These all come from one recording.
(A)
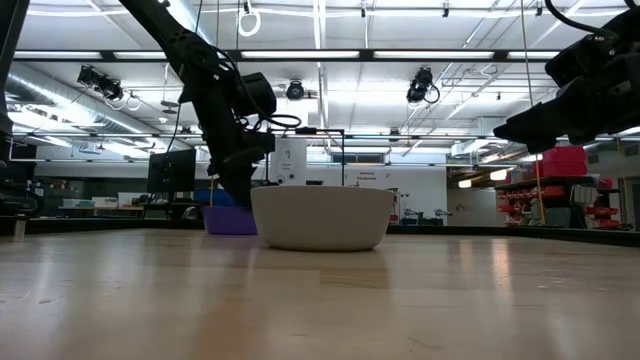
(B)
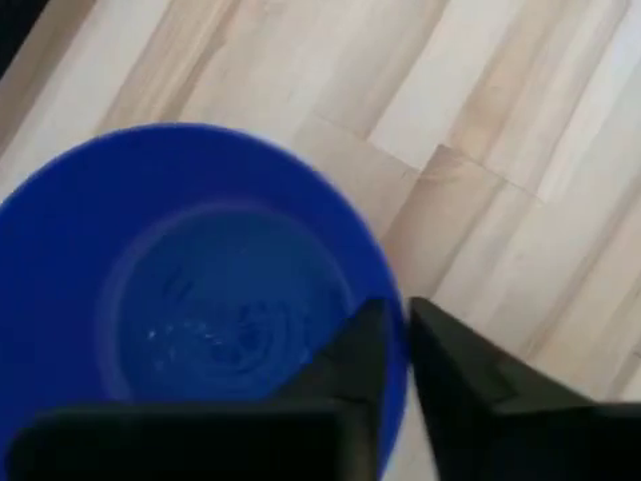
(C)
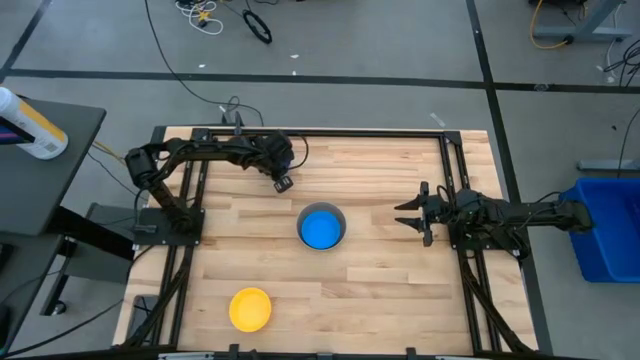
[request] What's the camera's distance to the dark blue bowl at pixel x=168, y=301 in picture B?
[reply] 5.8 inches
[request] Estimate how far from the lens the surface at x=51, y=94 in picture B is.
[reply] 6.2 inches
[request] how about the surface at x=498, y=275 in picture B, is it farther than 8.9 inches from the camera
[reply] nope
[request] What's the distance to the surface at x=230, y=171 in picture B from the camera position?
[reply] 5.0 inches
